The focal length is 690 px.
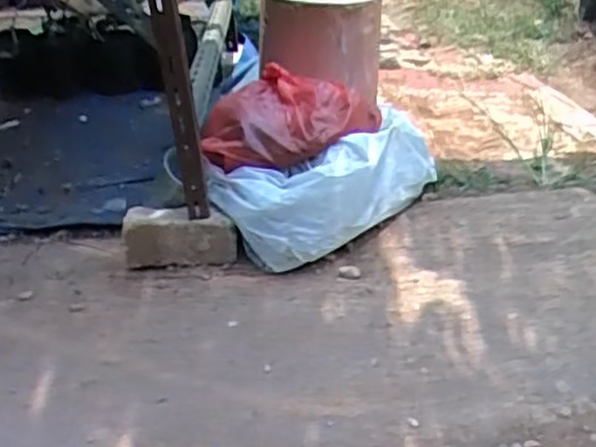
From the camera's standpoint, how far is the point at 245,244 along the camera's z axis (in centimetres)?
121.4

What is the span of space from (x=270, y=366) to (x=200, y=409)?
0.12 m

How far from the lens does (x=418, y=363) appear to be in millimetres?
1011

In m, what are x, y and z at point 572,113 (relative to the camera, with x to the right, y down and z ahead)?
(0.800, -0.320, 2.005)

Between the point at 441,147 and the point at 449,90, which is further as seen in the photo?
the point at 449,90

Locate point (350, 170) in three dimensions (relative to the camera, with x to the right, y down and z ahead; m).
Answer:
(0.094, -0.094, 1.229)

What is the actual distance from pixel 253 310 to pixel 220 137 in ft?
1.18

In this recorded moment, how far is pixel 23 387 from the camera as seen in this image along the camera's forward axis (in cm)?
102.1

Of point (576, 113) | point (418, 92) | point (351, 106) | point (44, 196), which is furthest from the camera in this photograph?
point (418, 92)

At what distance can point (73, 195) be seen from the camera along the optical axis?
63.03 inches

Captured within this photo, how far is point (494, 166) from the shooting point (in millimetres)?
1615

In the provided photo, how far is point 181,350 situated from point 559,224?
30.21 inches

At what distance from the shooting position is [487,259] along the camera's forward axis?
4.059ft

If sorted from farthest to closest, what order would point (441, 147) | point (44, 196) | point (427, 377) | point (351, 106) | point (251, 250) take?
1. point (441, 147)
2. point (44, 196)
3. point (351, 106)
4. point (251, 250)
5. point (427, 377)

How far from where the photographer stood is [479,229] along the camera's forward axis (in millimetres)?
1318

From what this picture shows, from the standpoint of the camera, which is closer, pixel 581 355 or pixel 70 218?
pixel 581 355

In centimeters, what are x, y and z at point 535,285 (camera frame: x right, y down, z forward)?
(40.3, 10.6, 116.7)

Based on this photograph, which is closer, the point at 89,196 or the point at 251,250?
the point at 251,250

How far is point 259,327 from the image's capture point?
1103 millimetres

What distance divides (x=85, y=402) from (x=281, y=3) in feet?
2.89

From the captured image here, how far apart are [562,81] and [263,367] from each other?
5.535 feet

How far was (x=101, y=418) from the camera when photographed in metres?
0.95

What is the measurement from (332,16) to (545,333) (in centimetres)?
82.2
